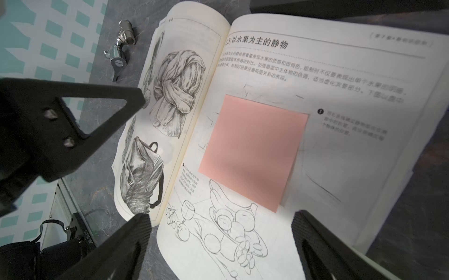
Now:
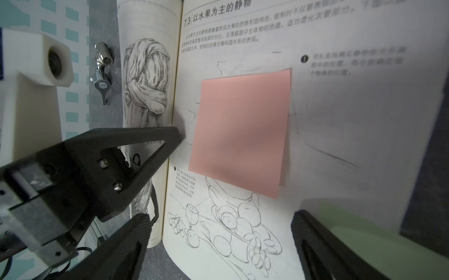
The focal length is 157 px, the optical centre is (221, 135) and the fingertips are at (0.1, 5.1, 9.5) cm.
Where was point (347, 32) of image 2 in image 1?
[354, 105]
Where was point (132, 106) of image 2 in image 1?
[161, 101]
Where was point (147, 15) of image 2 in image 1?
[194, 32]
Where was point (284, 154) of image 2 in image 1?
[288, 178]
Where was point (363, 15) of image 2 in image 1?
[367, 99]
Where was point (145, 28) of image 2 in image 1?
[190, 41]
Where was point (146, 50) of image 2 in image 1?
[187, 59]
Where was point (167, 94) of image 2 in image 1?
[195, 99]
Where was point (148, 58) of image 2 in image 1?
[187, 66]
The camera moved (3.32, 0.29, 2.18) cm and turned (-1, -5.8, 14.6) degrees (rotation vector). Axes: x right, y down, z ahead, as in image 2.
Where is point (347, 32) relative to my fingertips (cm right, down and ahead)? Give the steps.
Same point in image 1: (354, 105)
Lens distortion: small, but non-square pixels can throw off triangulation
Depth ≈ 8.1 cm
Right of the camera ≈ 6.6 cm
Down from the camera ≈ -5.0 cm
Offset = (right, down, depth) − fingertips = (6.6, -5.0, 8.1) − (0.1, 5.1, 9.5) = (6.5, -10.1, -1.4) cm
Between the fingers? no
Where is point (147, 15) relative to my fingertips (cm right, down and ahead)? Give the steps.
Same point in image 1: (194, 32)
Lens distortion: small
Corrected for the turn = (194, 32) rotated by (1, 5.8, -14.6) degrees = (185, 38)
Shift in x = 185 − 147 = 38 px
Pixels from centre = 185 − 221 = -36 px
Depth = (focal length × move right − pixels from centre × move ahead) ÷ shift = (157 × 3.32 − (-36) × 2.18) ÷ 38 = (521.24 − (-78.48)) ÷ 38 = 599.72 ÷ 38 = 15.8 cm
Right of the camera ≈ -7.4 cm
Down from the camera ≈ -11.4 cm
Offset = (right, down, depth) − fingertips = (-7.4, -11.4, 15.8) − (0.1, 5.1, 9.5) = (-7.5, -16.5, 6.3) cm
Between the fingers? no
